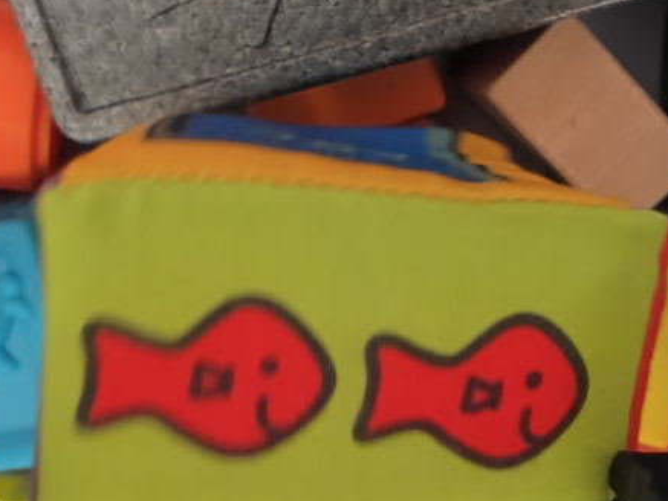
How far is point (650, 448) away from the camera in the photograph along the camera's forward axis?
184 mm

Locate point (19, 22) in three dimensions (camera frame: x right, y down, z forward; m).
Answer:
(-0.061, -0.044, 0.151)

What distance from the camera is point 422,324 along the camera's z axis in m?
0.09

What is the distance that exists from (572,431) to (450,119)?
0.11 m

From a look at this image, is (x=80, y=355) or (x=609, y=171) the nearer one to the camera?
(x=80, y=355)

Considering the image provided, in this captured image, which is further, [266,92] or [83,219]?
[266,92]

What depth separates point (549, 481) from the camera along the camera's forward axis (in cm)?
10.1

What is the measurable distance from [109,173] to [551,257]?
2.13 inches

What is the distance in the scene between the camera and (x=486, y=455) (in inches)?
3.87

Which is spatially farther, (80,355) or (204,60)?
(204,60)

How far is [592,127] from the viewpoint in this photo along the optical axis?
0.16 m

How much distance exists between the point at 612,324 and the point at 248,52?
0.08 m

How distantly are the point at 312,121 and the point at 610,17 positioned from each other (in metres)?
0.08

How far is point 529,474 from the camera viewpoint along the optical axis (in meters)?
0.10

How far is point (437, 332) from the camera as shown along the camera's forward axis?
9.5 cm

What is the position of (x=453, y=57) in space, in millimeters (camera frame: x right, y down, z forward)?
(30, -49, 198)

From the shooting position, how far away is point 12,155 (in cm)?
16.7

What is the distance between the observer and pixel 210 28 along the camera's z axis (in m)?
0.14

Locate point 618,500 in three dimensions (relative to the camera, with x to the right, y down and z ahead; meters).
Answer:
(0.037, 0.033, 0.101)

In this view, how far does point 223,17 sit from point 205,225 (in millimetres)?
67
